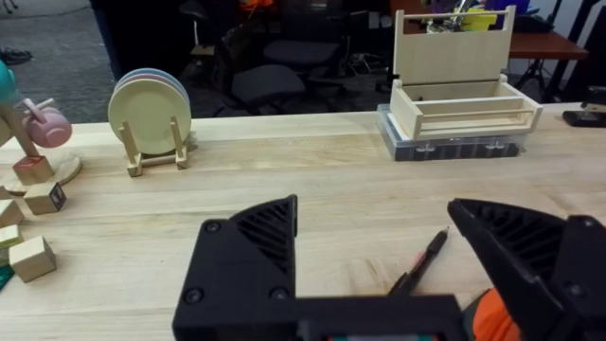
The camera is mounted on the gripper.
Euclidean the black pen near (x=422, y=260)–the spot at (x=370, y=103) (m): 2.10
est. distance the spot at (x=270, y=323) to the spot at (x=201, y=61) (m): 3.16
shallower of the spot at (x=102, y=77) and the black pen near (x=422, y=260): black pen near (x=422, y=260)
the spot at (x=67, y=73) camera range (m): 3.02
